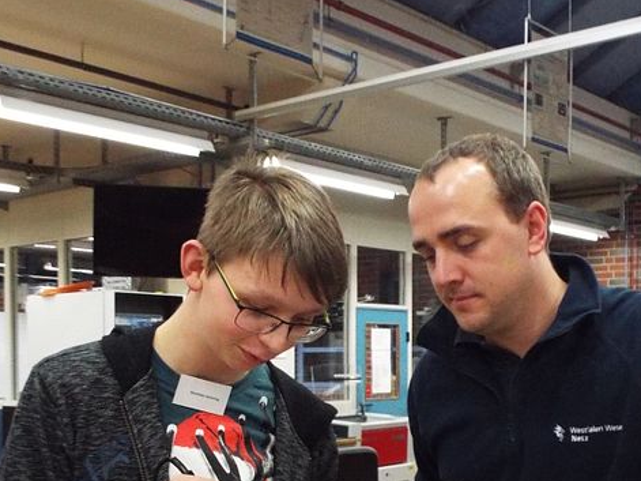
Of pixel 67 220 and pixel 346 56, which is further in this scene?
pixel 67 220

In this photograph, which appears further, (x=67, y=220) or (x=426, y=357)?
(x=67, y=220)

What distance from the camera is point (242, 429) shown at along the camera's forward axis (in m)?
1.19

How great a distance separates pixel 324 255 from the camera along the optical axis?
111 centimetres

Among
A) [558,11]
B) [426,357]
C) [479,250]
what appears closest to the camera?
[479,250]

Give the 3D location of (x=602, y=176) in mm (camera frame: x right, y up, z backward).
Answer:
(3002, 682, -8298)

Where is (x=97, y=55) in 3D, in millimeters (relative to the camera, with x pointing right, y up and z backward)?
(-1421, 1180, -5104)

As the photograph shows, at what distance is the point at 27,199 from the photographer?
7.73 m

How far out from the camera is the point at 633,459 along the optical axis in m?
1.27

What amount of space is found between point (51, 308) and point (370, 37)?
9.26 ft

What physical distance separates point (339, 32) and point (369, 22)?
1.17 ft

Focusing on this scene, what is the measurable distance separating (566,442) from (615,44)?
22.2ft

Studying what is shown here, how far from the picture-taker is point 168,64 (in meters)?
5.24

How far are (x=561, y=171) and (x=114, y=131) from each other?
5.23 meters

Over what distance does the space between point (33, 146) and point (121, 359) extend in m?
6.73

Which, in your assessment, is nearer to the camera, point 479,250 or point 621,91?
point 479,250

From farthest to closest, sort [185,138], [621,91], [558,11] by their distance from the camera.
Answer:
[621,91], [558,11], [185,138]

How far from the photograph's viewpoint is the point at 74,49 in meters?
5.01

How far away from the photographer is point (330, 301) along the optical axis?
115 centimetres

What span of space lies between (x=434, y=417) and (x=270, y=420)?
0.38 metres

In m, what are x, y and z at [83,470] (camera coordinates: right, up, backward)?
(-0.31, -0.30, -1.05)

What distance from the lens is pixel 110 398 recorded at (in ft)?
3.57

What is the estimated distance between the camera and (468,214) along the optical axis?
1.29 metres
